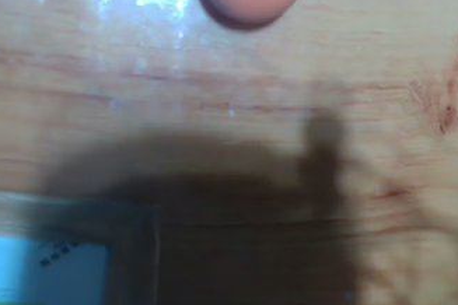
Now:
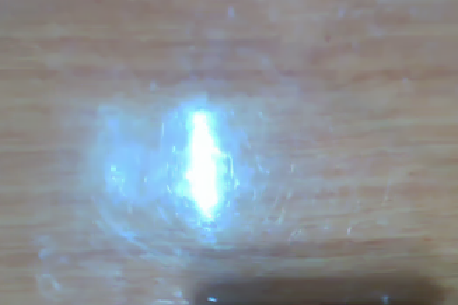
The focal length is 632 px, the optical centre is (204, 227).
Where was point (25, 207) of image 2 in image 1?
out of view
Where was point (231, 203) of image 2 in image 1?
out of view
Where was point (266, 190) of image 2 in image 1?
out of view
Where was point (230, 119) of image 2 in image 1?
out of view
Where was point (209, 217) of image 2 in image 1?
out of view
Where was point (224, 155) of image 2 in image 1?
out of view
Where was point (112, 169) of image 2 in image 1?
out of view
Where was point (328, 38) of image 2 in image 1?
out of view
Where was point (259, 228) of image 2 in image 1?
out of view
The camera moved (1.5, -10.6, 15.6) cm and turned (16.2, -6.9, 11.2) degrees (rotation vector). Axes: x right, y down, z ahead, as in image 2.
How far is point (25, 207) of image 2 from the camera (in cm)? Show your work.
Same point in image 1: out of view, so can't triangulate
Estimated depth: about 24.6 cm
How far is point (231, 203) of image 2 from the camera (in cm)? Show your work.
Same point in image 1: out of view, so can't triangulate
Estimated depth: about 24.5 cm
